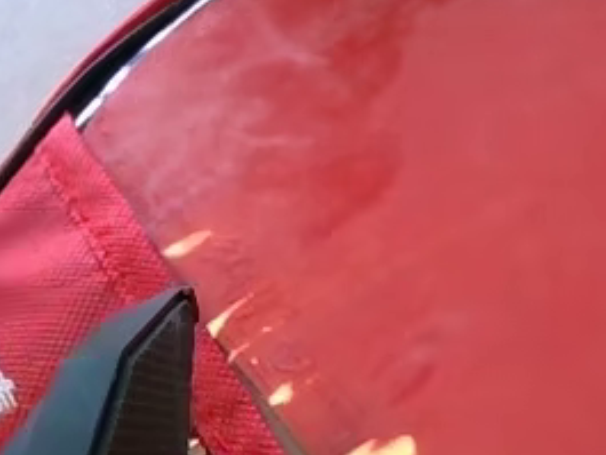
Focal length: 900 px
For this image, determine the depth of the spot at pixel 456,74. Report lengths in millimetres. approx. 213 millimetres
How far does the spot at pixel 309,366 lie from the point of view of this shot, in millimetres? approx. 189 millimetres
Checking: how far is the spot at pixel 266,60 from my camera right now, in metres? approx. 0.23 metres
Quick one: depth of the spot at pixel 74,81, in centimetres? approx. 24 centimetres
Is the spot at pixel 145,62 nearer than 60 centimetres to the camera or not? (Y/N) Y
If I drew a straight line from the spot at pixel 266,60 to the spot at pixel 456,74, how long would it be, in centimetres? approx. 5 centimetres
